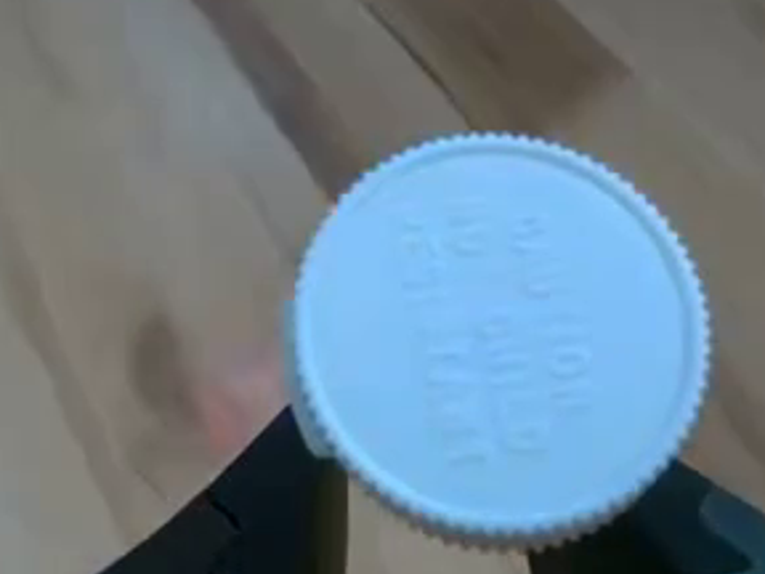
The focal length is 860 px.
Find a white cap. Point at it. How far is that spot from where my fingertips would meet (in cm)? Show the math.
Where the fingertips would meet: at (437, 413), depth ≈ 10.9 cm
White cap: at (500, 320), depth ≈ 6.6 cm
Forward = object depth − fingertip depth = 6.6 − 10.9 = -4.3 cm
Right of the fingertips ≈ 0.1 cm
Down from the fingertips ≈ -1.4 cm
Straight-line distance = √(forward² + right² + down²) = √((-4.3)² + 0.1² + (-1.4)²) = 4.5 cm
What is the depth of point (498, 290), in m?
0.07
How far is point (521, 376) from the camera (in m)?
0.07
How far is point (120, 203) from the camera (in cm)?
26.8
